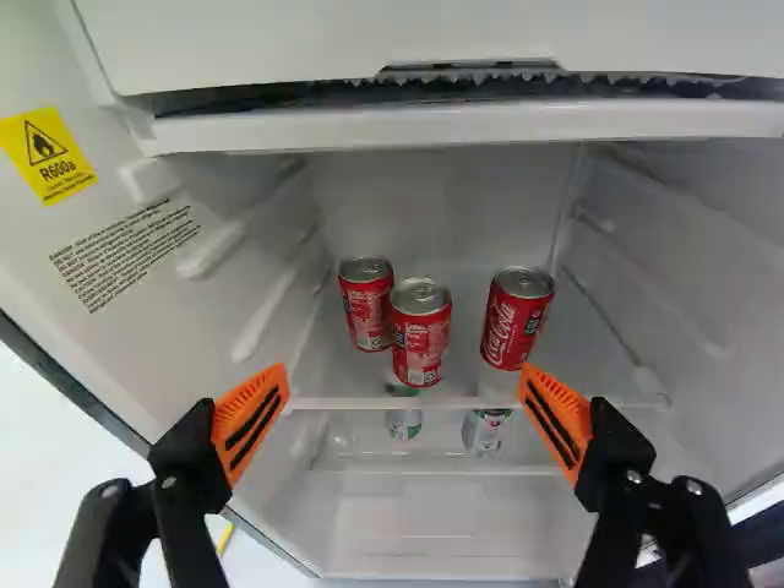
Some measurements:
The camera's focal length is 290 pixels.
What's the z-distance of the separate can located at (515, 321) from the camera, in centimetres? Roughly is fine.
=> Depth: 27 centimetres.
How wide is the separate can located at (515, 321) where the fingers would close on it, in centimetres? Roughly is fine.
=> It's about 5 centimetres across.
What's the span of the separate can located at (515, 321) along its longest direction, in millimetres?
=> It comes to about 111 millimetres.
